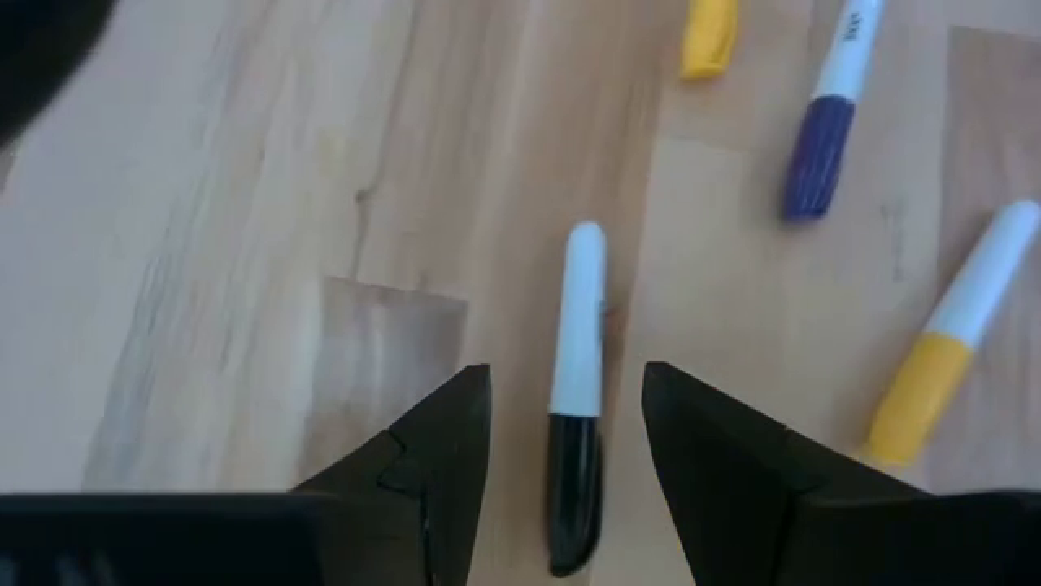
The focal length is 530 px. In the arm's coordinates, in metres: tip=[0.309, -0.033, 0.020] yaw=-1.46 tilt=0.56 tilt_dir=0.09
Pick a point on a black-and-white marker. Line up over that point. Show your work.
Black-and-white marker: pixel (568, 391)
Going straight down, the gripper lands at: (564, 393)
Offset right in the picture ~ 0.000 m
Offset up in the picture ~ 0.001 m
Picture right, in the arm's axes = (cos(yaw), sin(yaw)) = (cos(-1.46), sin(-1.46)) = (0.111, -0.994)
Picture up, in the arm's axes = (-sin(yaw), cos(yaw)) = (0.994, 0.111)
Move = offset right * picture right + offset up * picture up = 0.000 * (0.111, -0.994) + 0.001 * (0.994, 0.111) = (0.001, 0.000) m
Goal = tip + move = (0.309, -0.033) + (0.001, 0.000) = (0.310, -0.033) m
Distance to move = sqrt(0.001**2 + 0.000**2) = 0.001 m
Lined up before moving (within 0.02 m)? 0.001 < 0.02, so yes
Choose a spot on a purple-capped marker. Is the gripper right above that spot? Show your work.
Purple-capped marker: pixel (827, 113)
Going straight down, the gripper lands at: (564, 393)
Offset right in the picture ~ 0.075 m
Offset up in the picture ~ 0.076 m
Picture right, in the arm's axes = (cos(yaw), sin(yaw)) = (cos(-1.46), sin(-1.46)) = (0.111, -0.994)
Picture up, in the arm's axes = (-sin(yaw), cos(yaw)) = (0.994, 0.111)
Move = offset right * picture right + offset up * picture up = 0.075 * (0.111, -0.994) + 0.076 * (0.994, 0.111) = (0.084, -0.066) m
Goal = tip + move = (0.309, -0.033) + (0.084, -0.066) = (0.393, -0.099) m
Distance to move = sqrt(0.084**2 + (-0.066)**2) = 0.107 m
Lined up (within 0.02 m)? 0.107 >= 0.02, so no
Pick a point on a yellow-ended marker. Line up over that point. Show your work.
Yellow-ended marker: pixel (953, 332)
Going straight down, the gripper lands at: (564, 393)
Offset right in the picture ~ 0.104 m
Offset up in the picture ~ 0.016 m
Picture right, in the arm's axes = (cos(yaw), sin(yaw)) = (cos(-1.46), sin(-1.46)) = (0.111, -0.994)
Picture up, in the arm's axes = (-sin(yaw), cos(yaw)) = (0.994, 0.111)
Move = offset right * picture right + offset up * picture up = 0.104 * (0.111, -0.994) + 0.016 * (0.994, 0.111) = (0.027, -0.102) m
Goal = tip + move = (0.309, -0.033) + (0.027, -0.102) = (0.336, -0.135) m
Distance to move = sqrt(0.027**2 + (-0.102)**2) = 0.106 m
Lined up before moving (within 0.02 m)? 0.106 >= 0.02, so no
